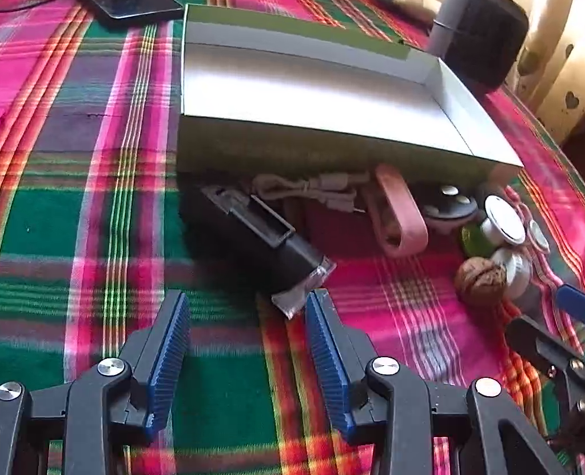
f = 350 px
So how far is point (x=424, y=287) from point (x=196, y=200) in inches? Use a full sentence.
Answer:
Point (x=424, y=287) and point (x=196, y=200) sit about 4.7 in from each other.
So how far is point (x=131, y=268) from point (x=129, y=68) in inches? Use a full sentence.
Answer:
Point (x=131, y=268) and point (x=129, y=68) sit about 6.0 in from each other.
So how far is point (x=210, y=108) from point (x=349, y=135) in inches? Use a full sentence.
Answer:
Point (x=210, y=108) and point (x=349, y=135) sit about 3.4 in from each other.
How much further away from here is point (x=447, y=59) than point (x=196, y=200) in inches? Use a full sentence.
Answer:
The distance from the camera to point (x=447, y=59) exceeds that to point (x=196, y=200) by 7.8 in.
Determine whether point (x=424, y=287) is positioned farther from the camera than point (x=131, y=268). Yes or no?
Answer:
Yes.
